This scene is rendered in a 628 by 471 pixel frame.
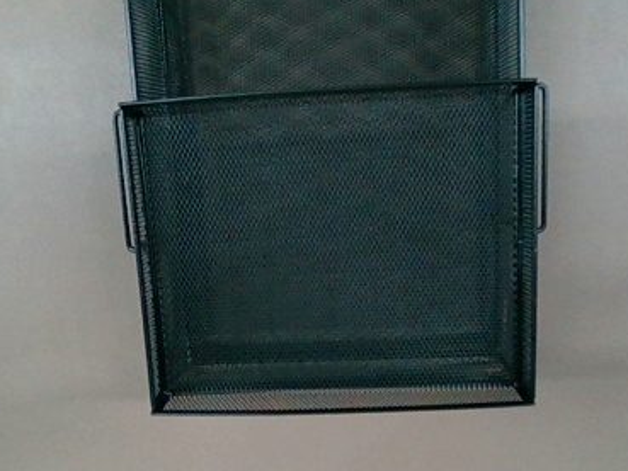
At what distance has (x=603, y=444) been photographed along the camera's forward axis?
56.5 centimetres

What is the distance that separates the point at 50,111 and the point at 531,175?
390mm

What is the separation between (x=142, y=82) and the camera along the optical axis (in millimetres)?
430

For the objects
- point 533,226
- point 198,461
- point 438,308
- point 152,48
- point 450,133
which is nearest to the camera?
point 533,226

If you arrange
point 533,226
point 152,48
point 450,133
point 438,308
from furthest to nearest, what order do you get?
point 438,308 → point 450,133 → point 152,48 → point 533,226

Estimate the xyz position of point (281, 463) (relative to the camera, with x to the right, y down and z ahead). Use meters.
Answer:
(-0.029, 0.206, 0.583)

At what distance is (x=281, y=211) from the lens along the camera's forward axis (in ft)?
1.807

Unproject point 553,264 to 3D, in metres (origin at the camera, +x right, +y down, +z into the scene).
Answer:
(0.199, 0.024, 0.548)

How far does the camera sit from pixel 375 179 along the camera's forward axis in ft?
1.771

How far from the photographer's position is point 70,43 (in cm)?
54.5

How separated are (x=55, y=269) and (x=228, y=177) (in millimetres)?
175

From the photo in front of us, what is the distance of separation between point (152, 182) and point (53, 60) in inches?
7.84

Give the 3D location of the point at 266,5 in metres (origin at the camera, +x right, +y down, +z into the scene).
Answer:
(-0.038, -0.182, 0.531)

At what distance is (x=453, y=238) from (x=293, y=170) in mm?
142

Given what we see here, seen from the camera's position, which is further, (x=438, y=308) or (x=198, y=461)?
(x=198, y=461)

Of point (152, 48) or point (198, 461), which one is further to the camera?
point (198, 461)

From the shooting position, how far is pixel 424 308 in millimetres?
551

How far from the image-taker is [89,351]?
22.84 inches

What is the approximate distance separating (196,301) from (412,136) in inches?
8.88

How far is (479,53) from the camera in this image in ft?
1.727

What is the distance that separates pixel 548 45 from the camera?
0.525m

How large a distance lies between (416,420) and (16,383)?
14.28 inches
